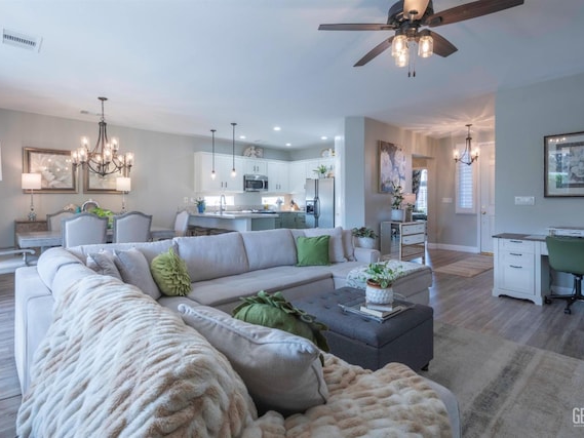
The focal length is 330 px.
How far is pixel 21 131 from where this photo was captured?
17.5ft

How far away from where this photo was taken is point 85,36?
114 inches

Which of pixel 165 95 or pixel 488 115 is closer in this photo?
pixel 165 95

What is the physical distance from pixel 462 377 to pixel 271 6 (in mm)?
3033

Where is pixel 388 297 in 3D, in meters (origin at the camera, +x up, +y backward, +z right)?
(-0.52, -2.20, 0.64)

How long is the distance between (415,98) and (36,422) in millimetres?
5183

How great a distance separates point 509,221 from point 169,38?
467cm

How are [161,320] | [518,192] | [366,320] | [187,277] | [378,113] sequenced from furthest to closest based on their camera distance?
[378,113] → [518,192] → [187,277] → [366,320] → [161,320]

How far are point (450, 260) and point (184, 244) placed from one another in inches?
217

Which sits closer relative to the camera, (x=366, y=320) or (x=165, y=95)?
(x=366, y=320)

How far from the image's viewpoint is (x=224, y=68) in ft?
11.9

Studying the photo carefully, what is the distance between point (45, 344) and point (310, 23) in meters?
2.83

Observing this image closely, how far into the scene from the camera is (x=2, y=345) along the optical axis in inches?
108

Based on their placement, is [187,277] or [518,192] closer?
[187,277]

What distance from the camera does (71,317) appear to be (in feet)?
4.05

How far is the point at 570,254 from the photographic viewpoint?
346cm

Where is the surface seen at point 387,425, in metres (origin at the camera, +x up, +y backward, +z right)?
(-0.55, -0.88, 0.25)

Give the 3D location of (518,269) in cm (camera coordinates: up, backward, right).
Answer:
(-61, -407, 276)

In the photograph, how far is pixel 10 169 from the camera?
17.2 ft

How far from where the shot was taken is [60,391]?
94cm

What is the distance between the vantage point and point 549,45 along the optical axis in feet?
10.6

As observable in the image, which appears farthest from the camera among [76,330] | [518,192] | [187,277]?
[518,192]

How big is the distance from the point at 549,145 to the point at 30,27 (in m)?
5.67
